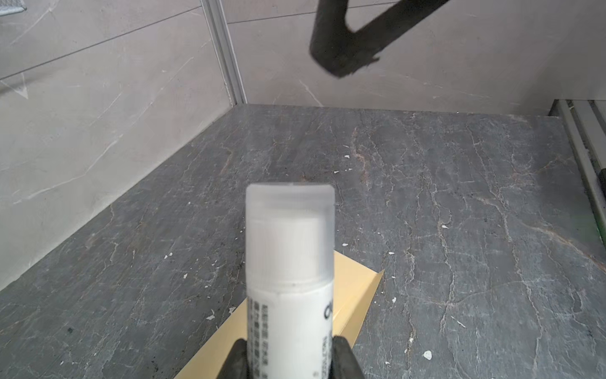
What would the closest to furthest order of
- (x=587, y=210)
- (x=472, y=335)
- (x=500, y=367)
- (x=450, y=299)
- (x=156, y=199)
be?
(x=500, y=367) → (x=472, y=335) → (x=450, y=299) → (x=587, y=210) → (x=156, y=199)

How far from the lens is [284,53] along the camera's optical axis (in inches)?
28.28

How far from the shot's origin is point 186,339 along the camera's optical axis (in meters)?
0.296

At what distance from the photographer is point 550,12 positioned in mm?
484

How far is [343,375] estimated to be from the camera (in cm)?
7.8

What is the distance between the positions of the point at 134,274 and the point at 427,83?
64.0 centimetres

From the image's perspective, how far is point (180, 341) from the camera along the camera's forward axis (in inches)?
11.63

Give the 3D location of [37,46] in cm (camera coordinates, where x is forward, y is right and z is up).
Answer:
(42.2, -41.0, 20.4)

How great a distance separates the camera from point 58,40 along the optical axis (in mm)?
445

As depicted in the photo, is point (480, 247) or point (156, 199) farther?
point (156, 199)

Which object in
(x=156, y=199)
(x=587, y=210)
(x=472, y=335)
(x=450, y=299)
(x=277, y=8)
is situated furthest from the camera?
(x=277, y=8)

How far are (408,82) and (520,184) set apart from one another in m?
0.326

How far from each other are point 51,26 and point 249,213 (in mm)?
582

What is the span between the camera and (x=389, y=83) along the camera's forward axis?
65.2cm

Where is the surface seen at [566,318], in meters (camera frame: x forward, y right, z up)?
(0.263, 0.239, -0.110)

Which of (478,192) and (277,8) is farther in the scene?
(277,8)

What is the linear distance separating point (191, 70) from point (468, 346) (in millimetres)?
727

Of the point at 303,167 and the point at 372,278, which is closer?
the point at 372,278

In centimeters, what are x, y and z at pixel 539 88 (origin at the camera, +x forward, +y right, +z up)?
(54.6, 43.7, 17.3)

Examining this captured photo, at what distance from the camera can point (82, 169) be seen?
0.495 m

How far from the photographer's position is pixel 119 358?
0.290 m

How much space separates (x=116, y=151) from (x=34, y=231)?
0.184 metres

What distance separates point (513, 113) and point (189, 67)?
28.20 inches
